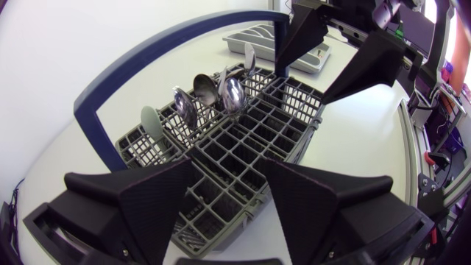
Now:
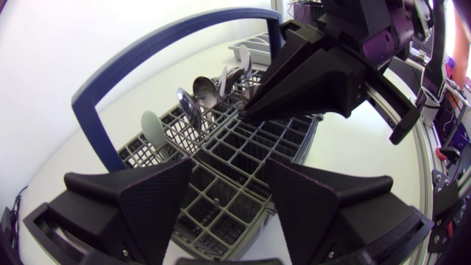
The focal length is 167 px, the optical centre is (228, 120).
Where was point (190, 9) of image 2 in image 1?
[185, 0]
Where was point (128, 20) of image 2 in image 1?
[123, 11]
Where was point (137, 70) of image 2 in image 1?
hidden
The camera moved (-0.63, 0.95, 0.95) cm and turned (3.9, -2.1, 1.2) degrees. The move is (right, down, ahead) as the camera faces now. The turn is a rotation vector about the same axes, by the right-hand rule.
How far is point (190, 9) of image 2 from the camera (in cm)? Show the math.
Same point in image 1: (185, 0)
Lens distortion: too large to triangulate
Estimated depth ≈ 64.0 cm
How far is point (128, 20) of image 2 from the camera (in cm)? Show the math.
Same point in image 1: (123, 11)
Lens distortion: too large to triangulate
Estimated depth ≈ 45.0 cm
